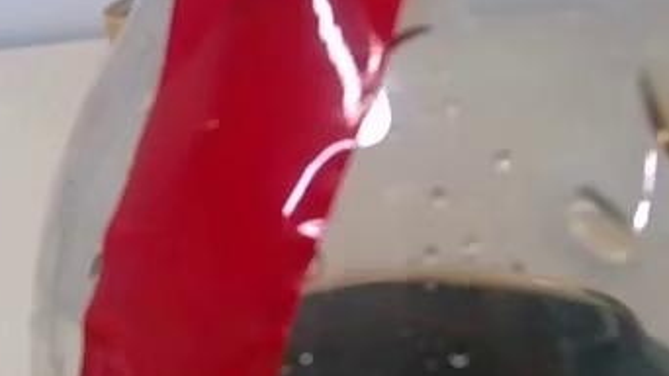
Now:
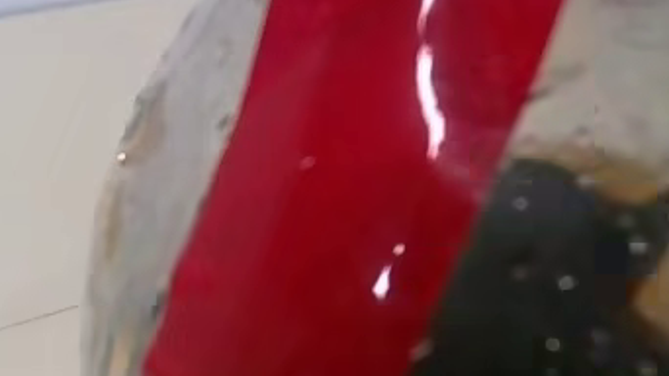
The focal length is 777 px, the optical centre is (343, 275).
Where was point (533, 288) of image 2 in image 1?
moved
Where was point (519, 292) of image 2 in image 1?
moved
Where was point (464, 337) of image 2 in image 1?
moved
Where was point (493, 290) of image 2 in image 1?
moved
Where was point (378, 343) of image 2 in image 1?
moved
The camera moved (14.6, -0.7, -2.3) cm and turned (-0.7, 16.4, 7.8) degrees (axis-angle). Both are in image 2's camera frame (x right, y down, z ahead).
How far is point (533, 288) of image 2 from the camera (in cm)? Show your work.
Same point in image 1: it moved, so can't triangulate
Depth ≈ 12.5 cm
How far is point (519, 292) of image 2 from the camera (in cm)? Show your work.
Same point in image 1: it moved, so can't triangulate
Depth ≈ 12.4 cm
